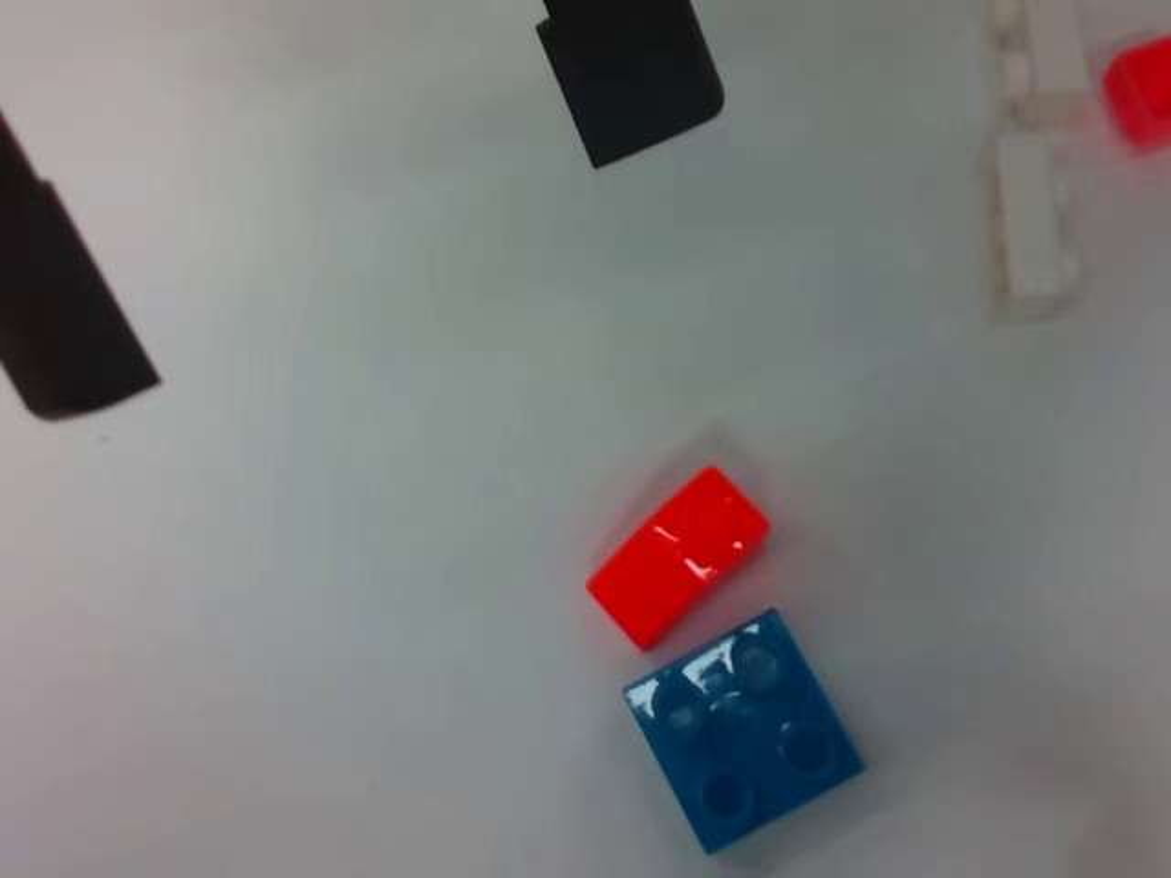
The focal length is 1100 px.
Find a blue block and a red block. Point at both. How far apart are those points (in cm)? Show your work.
Blue block: pixel (751, 741), depth ≈ 18.8 cm
Red block: pixel (705, 531), depth ≈ 19.1 cm
Difference across the image ≈ 3.6 cm
Depth difference = 19.1 - 18.8 = 0.3 cm
Total distance = sqrt(difference across the image^2 + depth difference^2) = sqrt(3.6^2 + 0.3^2) = 3.6 cm
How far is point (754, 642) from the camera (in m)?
0.192
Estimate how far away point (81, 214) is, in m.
0.229
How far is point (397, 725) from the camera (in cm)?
20.1
